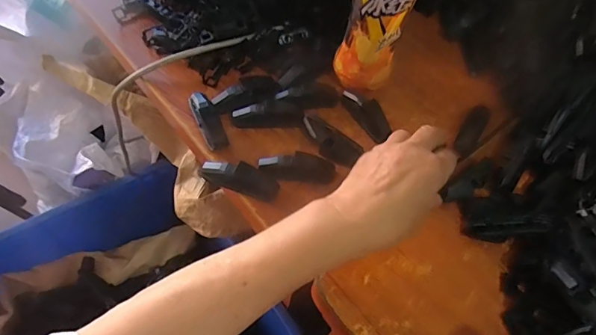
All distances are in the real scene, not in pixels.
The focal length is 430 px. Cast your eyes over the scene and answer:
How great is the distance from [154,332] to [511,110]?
0.439 metres

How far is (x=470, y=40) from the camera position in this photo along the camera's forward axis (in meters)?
0.548

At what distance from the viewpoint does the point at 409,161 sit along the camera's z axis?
0.342 meters

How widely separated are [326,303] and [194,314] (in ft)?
0.377

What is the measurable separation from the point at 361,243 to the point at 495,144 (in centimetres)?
24.0

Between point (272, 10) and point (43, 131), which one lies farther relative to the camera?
point (43, 131)

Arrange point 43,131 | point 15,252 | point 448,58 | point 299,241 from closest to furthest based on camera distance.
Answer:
point 299,241, point 448,58, point 15,252, point 43,131

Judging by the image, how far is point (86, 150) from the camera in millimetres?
743

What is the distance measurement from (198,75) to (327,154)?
17.7 centimetres

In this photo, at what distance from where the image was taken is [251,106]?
1.456ft

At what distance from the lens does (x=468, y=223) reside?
408mm

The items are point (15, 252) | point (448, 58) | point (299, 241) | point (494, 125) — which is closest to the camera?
point (299, 241)

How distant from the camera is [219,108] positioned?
0.446 metres

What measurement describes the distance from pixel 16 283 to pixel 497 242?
75.1cm

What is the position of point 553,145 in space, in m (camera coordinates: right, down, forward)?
(0.260, -0.022, 0.436)

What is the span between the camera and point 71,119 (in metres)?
0.791

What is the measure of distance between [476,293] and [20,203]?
90.1 centimetres

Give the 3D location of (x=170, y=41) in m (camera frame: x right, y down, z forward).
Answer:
(-0.143, -0.141, 0.481)

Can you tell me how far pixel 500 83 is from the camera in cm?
51.6

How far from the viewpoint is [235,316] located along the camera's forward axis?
0.305 meters

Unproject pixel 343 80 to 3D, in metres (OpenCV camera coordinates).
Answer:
(0.052, -0.098, 0.481)

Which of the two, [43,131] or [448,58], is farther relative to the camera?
[43,131]

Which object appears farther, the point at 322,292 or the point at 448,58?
the point at 448,58
